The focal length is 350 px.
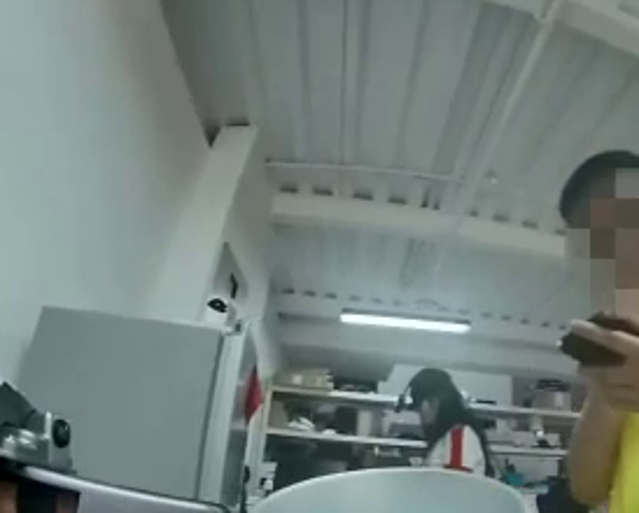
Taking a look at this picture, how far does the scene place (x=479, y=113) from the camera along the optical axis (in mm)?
1775

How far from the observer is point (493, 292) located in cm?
315.6

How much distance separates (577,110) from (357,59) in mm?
1102

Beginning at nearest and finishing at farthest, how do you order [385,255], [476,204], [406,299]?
[476,204], [385,255], [406,299]

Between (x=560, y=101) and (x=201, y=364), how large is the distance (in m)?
1.956

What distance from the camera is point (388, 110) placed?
6.241ft

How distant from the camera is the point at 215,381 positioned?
767mm

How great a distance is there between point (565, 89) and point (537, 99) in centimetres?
14.4

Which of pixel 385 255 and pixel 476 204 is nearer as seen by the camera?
pixel 476 204

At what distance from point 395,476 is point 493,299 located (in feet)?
11.848

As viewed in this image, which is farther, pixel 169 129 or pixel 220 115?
pixel 220 115

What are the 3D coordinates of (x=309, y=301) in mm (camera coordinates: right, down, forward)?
(-117, 473, 3785)

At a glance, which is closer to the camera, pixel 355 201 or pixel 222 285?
pixel 222 285

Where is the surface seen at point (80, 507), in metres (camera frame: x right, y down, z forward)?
(-0.106, 0.092, 0.110)

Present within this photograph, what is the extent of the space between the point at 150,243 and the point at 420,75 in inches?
56.51

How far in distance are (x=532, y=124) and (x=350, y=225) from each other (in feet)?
4.112

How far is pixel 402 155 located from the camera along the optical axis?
6.969 feet

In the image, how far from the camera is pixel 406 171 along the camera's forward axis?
2.192 metres

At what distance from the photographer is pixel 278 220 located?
2.518 meters

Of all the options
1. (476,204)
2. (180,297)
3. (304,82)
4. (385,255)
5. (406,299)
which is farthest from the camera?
(406,299)

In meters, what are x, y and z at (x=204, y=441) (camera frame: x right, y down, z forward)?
(-0.271, 0.388, 0.695)

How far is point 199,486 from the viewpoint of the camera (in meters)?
0.640

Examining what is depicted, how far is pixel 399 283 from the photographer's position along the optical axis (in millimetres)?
3341
